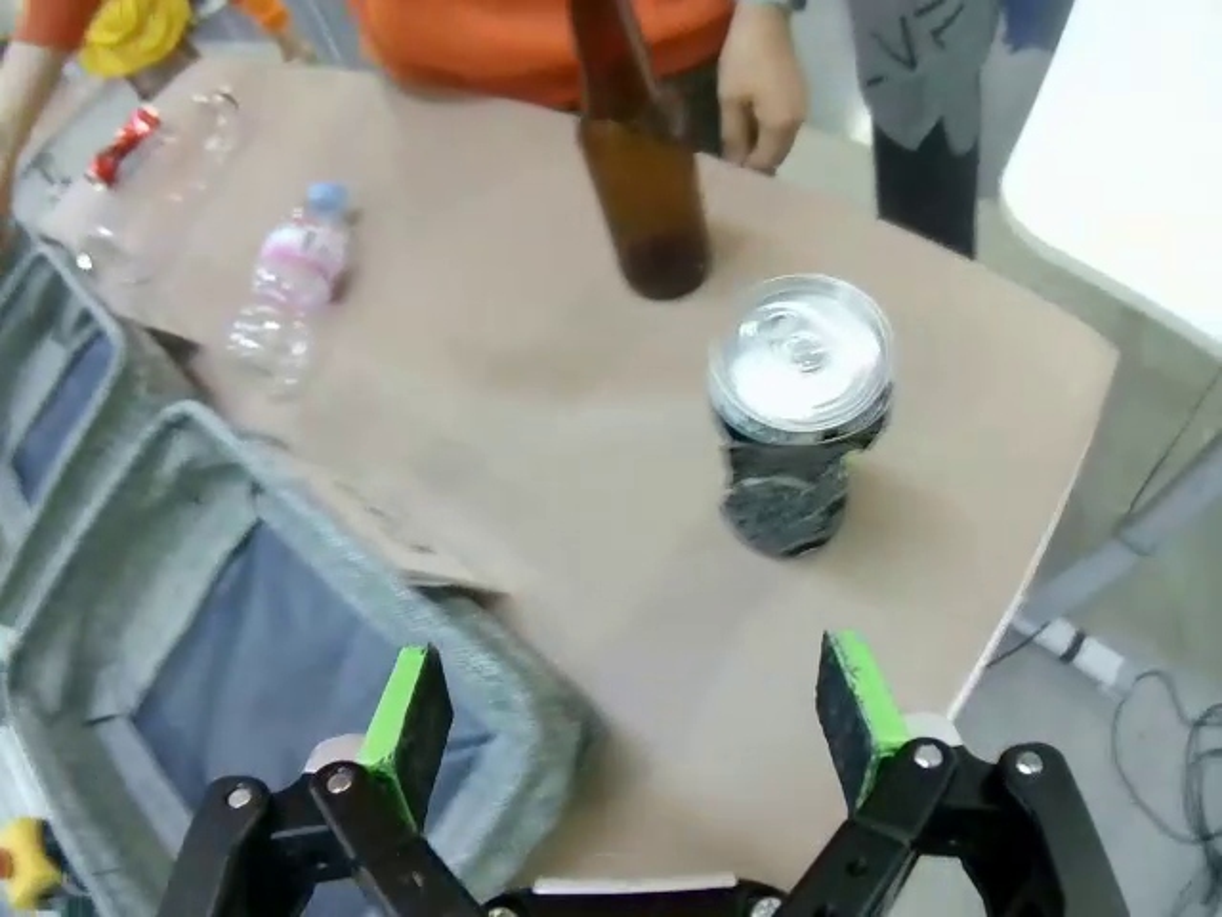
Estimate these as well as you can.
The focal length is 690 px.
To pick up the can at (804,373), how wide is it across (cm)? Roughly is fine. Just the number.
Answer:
5
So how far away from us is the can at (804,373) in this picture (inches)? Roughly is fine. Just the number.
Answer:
8
